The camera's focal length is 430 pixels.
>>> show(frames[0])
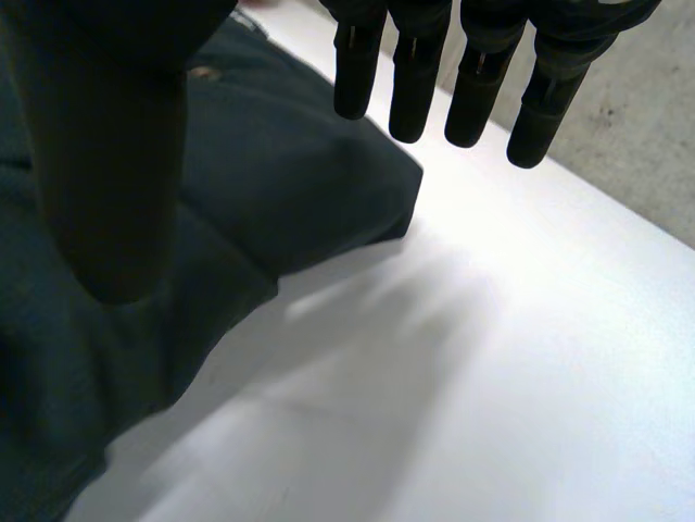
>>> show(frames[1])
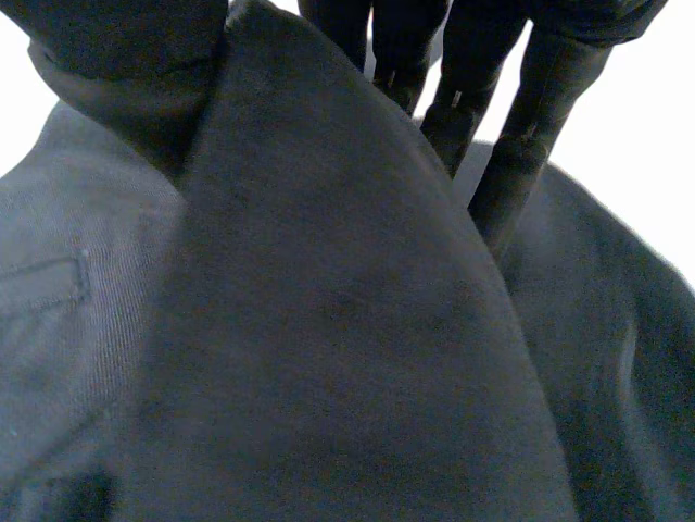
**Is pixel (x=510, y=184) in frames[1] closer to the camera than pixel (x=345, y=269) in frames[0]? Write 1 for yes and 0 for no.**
1

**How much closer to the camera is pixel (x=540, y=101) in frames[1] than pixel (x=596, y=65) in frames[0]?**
37.7 centimetres

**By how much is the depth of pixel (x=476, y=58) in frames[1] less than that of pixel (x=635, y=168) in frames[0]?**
37.8 centimetres

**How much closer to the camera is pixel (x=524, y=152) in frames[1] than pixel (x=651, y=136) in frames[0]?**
35.8 centimetres

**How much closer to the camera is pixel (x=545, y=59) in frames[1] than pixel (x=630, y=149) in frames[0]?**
39.1 centimetres

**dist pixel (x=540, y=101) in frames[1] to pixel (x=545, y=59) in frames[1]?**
Roughly 1.2 centimetres

